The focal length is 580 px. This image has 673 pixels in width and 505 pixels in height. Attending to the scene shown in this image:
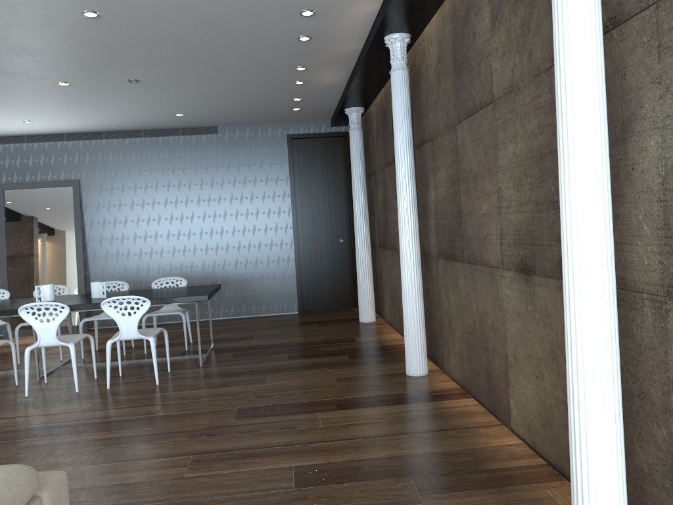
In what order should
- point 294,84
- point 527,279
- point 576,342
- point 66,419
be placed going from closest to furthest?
point 576,342 → point 527,279 → point 66,419 → point 294,84

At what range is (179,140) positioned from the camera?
8959mm

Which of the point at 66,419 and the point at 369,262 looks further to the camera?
the point at 369,262

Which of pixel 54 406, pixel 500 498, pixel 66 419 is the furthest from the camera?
pixel 54 406

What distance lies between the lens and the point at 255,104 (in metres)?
7.70

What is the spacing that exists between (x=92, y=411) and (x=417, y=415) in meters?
2.54

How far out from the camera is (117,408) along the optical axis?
4.60m

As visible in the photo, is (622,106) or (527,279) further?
(527,279)

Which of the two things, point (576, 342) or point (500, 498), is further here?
point (500, 498)

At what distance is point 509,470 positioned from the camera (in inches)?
119

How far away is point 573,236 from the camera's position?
2.04 m

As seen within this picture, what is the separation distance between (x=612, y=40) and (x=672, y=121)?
0.49 metres

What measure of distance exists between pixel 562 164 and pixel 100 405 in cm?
410

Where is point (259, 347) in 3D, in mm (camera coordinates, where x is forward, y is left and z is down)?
(6674, 884, 1088)

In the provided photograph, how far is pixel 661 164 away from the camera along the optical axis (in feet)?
6.57

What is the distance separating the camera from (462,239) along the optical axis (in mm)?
4275

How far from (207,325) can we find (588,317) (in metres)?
7.11

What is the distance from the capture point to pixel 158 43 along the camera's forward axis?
16.5 feet

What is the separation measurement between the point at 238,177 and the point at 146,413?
523 centimetres

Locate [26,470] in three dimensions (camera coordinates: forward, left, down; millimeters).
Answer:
(1661, 883, 621)

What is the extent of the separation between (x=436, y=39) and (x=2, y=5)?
3.15 m

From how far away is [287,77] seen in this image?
6446 millimetres

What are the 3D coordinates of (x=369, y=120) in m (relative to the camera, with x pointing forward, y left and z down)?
(8.13, -0.45, -1.85)
